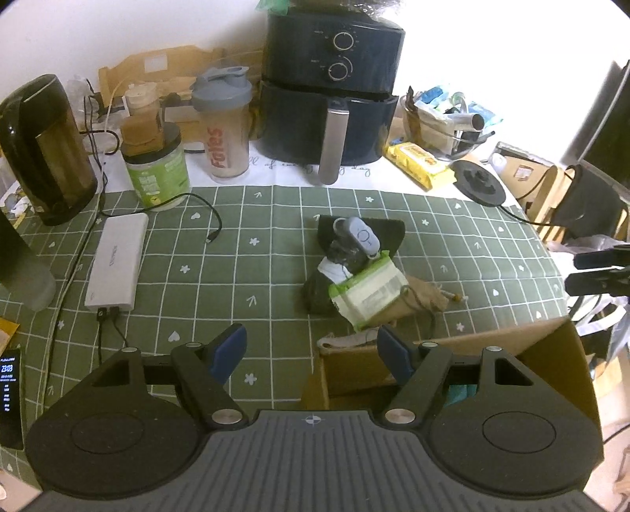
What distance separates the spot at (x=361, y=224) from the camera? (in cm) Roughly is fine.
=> 34
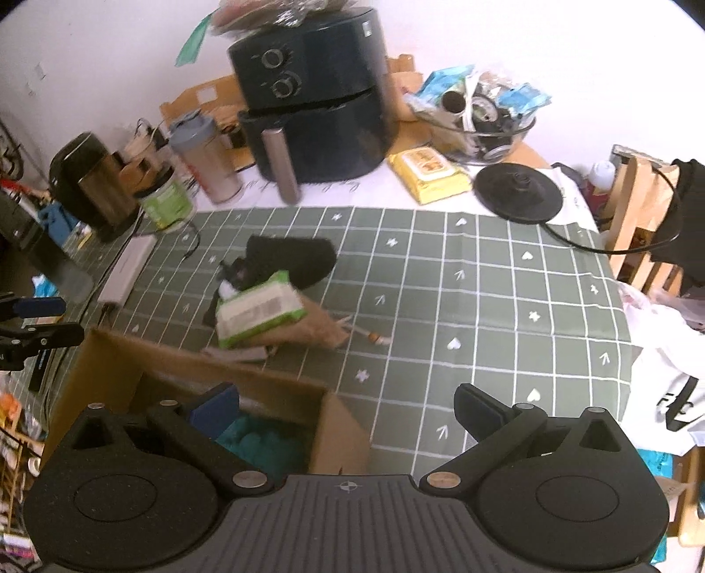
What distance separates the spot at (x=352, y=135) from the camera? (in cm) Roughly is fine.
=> 48
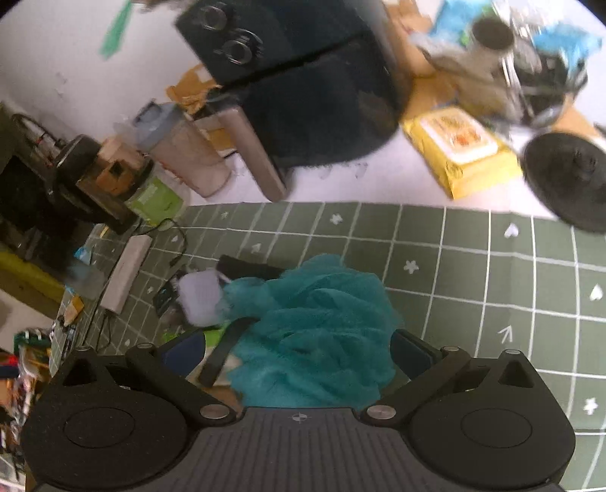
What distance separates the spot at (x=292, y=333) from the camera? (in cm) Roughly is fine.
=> 15
